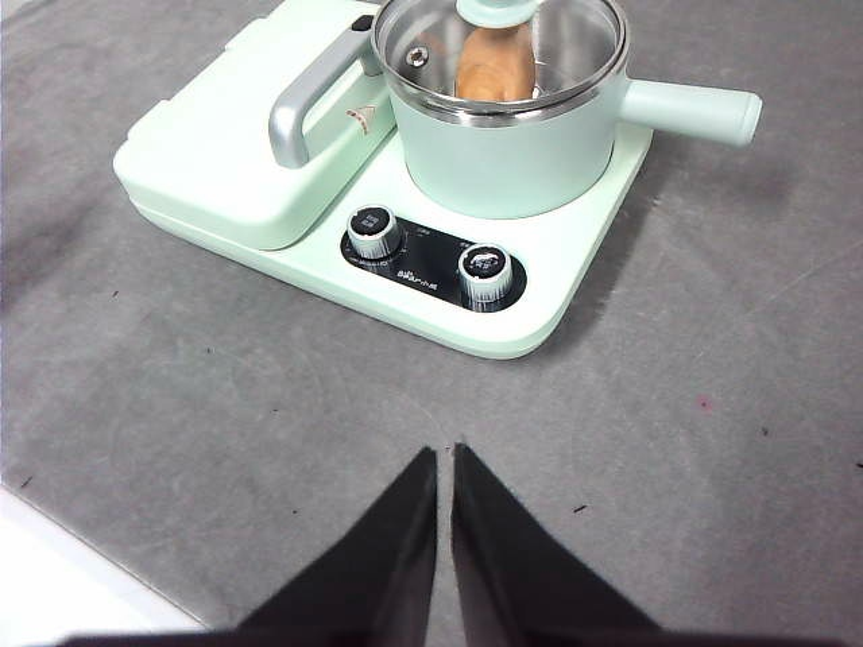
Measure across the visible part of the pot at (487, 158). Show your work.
Physical size ≈ 30.1 cm
Opposite edges: (274, 109), (761, 109)
Apparent size = 761 − 274 = 487 px
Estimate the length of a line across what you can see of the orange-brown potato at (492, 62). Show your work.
Physical size ≈ 4.6 cm
Opposite edges: (460, 62), (534, 62)
Apparent size = 534 − 460 = 74 px
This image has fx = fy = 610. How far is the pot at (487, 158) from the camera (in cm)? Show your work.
Depth = focal length × physical size / apparent size = 610 × 30.1 / 487 = 37.7 cm
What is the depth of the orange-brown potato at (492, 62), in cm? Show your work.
Depth = focal length × physical size / apparent size = 610 × 4.6 / 74 = 37.9 cm
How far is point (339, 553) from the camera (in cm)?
8.2
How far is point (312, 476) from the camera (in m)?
0.389
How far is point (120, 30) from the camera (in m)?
0.737
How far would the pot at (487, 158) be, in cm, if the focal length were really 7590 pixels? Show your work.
Depth = focal length × physical size / apparent size = 7590 × 30.1 / 487 = 469.1 cm
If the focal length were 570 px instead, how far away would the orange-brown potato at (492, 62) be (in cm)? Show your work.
Depth = focal length × physical size / apparent size = 570 × 4.6 / 74 = 35.4 cm
